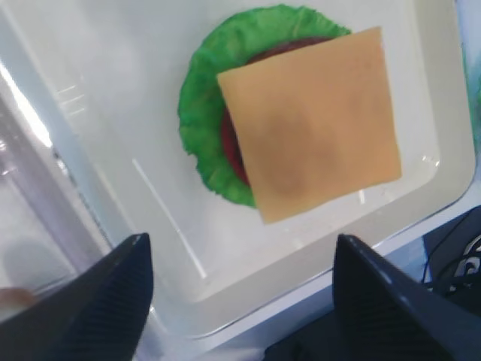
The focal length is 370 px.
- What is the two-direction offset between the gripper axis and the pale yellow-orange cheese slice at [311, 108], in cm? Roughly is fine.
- The gripper should go 3 centimeters right and 3 centimeters up.
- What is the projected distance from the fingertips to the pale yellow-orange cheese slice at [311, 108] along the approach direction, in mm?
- Close to 78 millimeters.
